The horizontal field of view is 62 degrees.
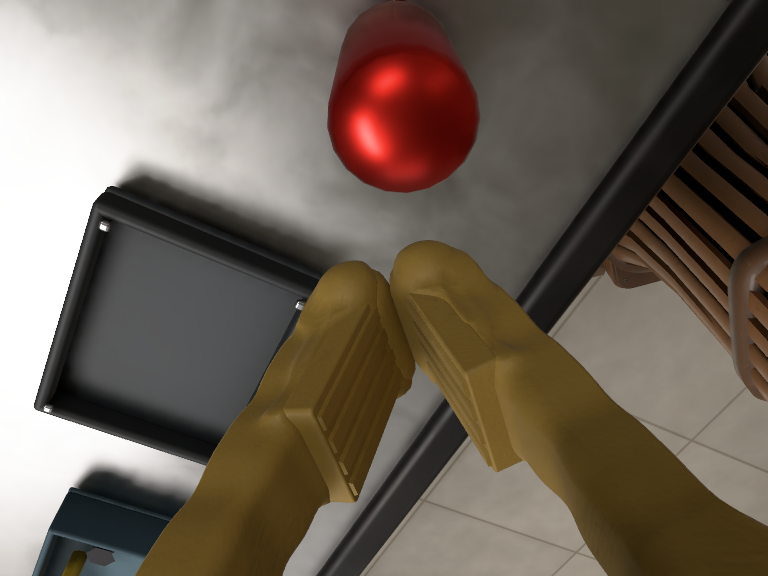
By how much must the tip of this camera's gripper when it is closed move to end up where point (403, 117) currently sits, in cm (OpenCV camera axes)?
(0.3, -6.2, 8.5)

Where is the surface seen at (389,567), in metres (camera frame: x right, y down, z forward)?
(0.018, 0.904, 2.081)

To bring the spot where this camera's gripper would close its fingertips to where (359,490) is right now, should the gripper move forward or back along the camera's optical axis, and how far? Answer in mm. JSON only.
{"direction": "back", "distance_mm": 28}

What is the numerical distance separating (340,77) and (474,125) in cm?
5.0

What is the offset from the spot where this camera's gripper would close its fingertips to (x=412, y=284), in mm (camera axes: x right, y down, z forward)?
(1, -5, -18)

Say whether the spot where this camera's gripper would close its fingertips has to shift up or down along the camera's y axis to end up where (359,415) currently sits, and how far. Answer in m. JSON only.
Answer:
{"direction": "down", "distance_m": 0.018}

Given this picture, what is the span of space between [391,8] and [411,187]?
0.319 ft

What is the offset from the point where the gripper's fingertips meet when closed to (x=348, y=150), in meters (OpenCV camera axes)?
(-0.017, -0.054, 0.097)

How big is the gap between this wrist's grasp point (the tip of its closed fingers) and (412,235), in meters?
0.24

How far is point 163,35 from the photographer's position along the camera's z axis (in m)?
0.31

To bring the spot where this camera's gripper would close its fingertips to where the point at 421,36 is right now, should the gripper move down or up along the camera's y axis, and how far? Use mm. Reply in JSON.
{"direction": "up", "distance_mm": 95}

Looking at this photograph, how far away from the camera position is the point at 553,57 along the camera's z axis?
1.049ft

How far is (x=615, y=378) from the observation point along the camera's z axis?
5.507 ft

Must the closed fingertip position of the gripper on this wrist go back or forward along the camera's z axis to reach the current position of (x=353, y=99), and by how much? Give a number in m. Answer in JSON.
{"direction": "forward", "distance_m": 0.087}

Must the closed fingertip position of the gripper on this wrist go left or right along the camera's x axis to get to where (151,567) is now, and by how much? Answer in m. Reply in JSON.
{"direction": "left", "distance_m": 0.034}

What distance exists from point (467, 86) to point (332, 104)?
4.8 cm

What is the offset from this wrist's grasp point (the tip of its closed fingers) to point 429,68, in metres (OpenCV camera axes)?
(0.012, -0.078, 0.082)

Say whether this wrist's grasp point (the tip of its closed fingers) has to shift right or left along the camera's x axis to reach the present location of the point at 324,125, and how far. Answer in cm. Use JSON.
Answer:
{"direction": "left", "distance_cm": 3.5}

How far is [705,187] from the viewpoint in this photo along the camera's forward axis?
0.82 m

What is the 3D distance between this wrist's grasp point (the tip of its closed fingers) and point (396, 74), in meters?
0.11
